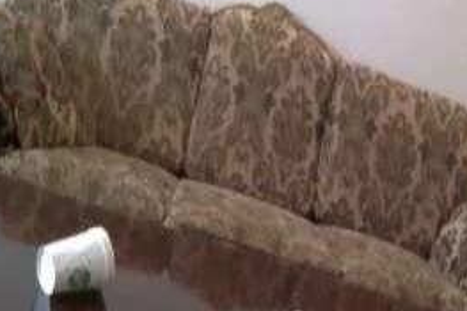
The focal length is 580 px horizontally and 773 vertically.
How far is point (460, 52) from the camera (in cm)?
277.0
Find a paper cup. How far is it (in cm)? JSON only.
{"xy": [73, 263], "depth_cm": 87.5}
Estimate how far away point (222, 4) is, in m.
2.582
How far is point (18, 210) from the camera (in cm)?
116.2
